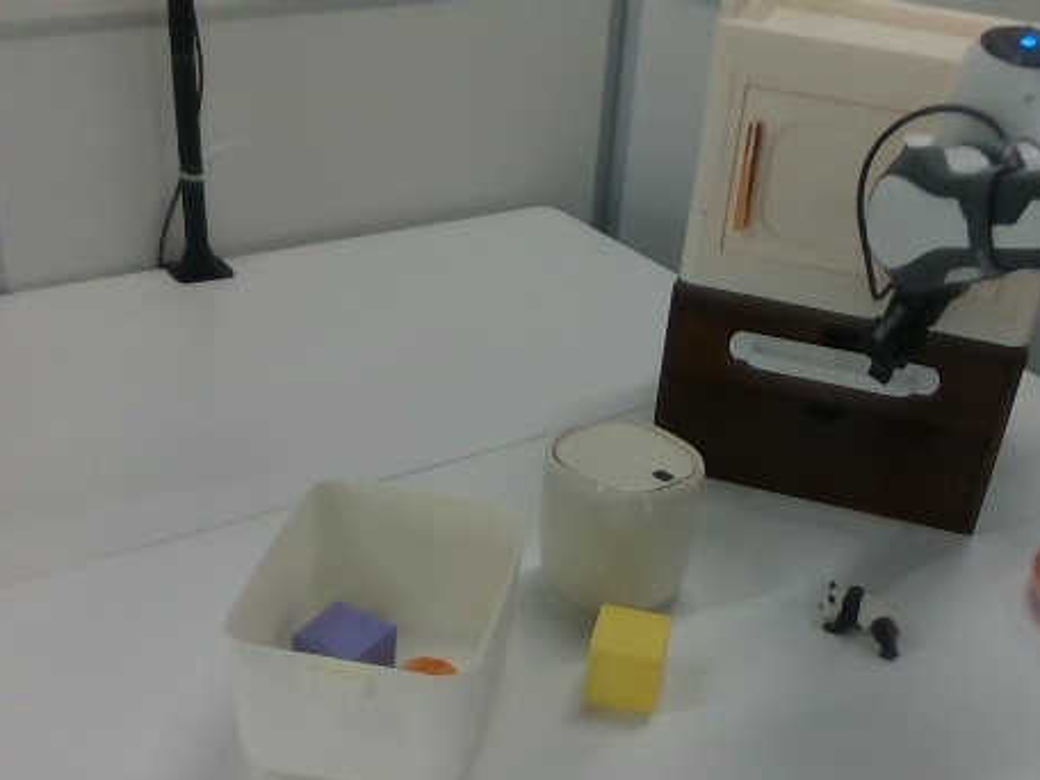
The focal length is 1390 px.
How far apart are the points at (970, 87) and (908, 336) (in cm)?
26.3
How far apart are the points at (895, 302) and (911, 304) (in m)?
0.015
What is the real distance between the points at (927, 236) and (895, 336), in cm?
24.2
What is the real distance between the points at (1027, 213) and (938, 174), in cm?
10.1
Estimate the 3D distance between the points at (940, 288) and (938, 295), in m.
0.008
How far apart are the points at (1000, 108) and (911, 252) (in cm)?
13.7
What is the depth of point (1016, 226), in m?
0.885
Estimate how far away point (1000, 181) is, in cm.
89.6
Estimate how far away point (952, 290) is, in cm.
117.6
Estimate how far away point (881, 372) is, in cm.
129.1
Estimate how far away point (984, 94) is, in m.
1.018
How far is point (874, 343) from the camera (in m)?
1.227
